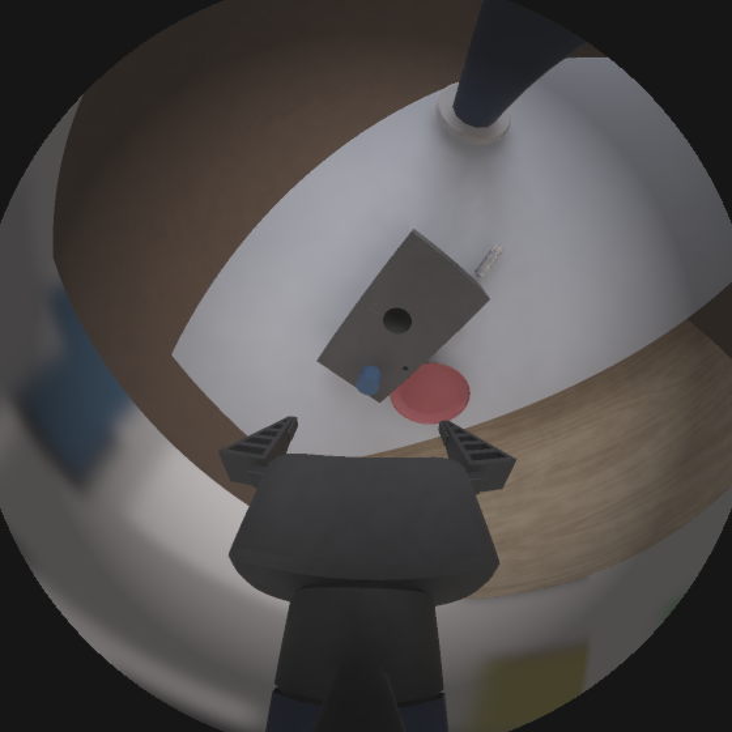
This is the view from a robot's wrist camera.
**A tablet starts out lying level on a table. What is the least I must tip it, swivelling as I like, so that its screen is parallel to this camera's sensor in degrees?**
37°

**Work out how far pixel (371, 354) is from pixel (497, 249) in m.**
0.21 m

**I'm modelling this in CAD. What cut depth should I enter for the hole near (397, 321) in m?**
0.05 m

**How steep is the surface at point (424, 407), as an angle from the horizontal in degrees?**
1°

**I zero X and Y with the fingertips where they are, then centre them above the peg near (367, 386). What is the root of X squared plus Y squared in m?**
0.07 m

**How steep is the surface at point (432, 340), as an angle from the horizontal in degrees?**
0°

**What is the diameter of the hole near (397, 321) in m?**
0.03 m

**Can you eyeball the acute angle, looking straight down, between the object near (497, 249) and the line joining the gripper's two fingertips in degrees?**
63°

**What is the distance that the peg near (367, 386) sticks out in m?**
0.03 m

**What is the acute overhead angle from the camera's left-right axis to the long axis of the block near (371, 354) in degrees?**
56°

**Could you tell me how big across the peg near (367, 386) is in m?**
0.03 m

